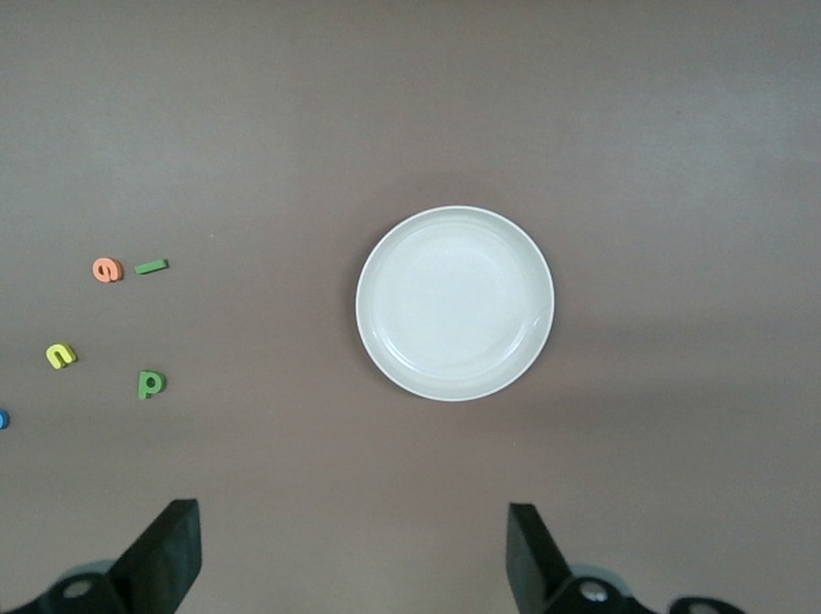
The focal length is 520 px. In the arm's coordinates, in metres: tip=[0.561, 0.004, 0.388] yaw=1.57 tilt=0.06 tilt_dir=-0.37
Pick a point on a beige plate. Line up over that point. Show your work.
Beige plate: pixel (454, 303)
Going straight down, the gripper lands at: (386, 320)
Gap right in the image: about 0.071 m
Gap up in the image: about 0.016 m
Image right, in the arm's axes = (cos(yaw), sin(yaw)) = (cos(1.57), sin(1.57)) = (0.001, 1.000)
Image up, in the arm's axes = (-sin(yaw), cos(yaw)) = (-1.000, 0.001)
Move = gap right * image right + gap up * image up = 0.071 * (0.001, 1.000) + 0.016 * (-1.000, 0.001) = (-0.016, 0.071) m
Target = tip + move = (0.561, 0.004) + (-0.016, 0.071) = (0.545, 0.075) m
Distance to move = sqrt((-0.016)^2 + 0.071^2) = 0.073 m
Already lined up (within 0.02 m)? 0.073 >= 0.02, so no
